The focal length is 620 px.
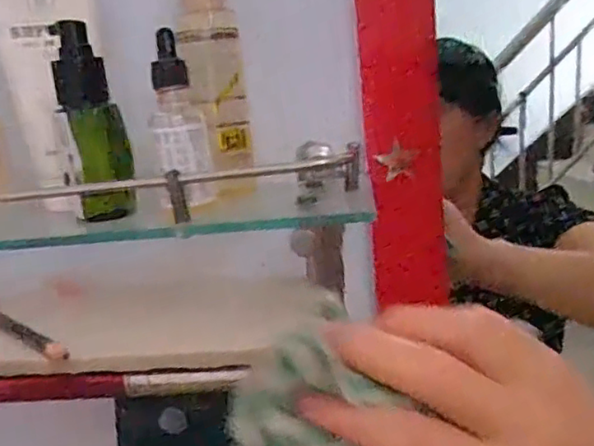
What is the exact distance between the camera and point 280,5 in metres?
0.522

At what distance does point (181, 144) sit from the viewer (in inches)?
13.49

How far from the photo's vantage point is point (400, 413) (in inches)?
9.14

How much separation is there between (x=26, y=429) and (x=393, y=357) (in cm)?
52.9

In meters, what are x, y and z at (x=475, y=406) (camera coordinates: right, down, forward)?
(0.065, 0.067, 0.229)

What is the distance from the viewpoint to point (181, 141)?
343 mm

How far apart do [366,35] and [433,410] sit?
26.9 centimetres

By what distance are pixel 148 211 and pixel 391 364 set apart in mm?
199

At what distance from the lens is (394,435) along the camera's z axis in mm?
232

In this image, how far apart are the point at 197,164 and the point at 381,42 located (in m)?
0.157

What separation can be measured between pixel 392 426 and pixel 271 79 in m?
0.373

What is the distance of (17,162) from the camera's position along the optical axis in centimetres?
39.4

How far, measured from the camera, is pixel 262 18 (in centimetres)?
53.0

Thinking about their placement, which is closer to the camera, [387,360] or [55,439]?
[387,360]

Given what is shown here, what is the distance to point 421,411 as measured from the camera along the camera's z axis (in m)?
0.232

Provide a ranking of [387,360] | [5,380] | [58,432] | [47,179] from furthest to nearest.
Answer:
1. [58,432]
2. [47,179]
3. [5,380]
4. [387,360]

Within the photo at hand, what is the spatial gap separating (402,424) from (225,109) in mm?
236

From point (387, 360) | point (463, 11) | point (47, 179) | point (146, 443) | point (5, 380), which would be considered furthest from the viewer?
point (463, 11)

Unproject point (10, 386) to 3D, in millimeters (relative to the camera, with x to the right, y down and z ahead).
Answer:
(-152, 87, 332)

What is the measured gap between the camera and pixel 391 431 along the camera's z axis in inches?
9.13

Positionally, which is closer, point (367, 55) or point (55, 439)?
point (367, 55)

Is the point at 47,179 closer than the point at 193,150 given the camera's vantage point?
No

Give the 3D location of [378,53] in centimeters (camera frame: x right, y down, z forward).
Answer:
(5.4, -11.3, 41.6)
